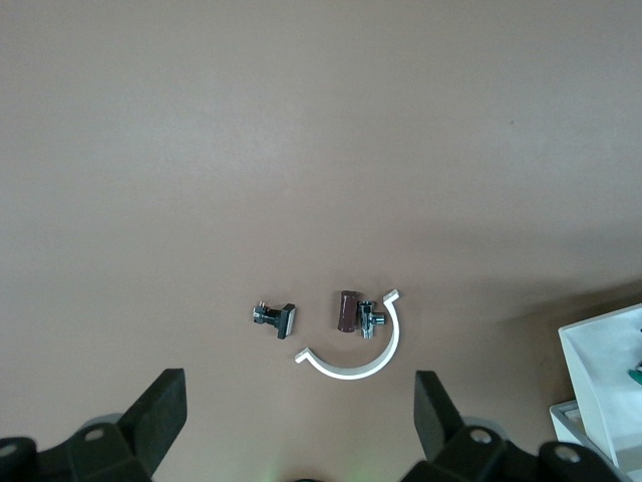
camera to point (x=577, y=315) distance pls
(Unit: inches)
24.4 in
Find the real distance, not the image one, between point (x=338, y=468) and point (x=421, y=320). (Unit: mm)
309 mm
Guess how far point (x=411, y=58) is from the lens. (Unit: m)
0.566 m
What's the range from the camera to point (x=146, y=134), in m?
0.606 m
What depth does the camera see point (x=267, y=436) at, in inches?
26.9 in
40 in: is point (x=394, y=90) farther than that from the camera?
no
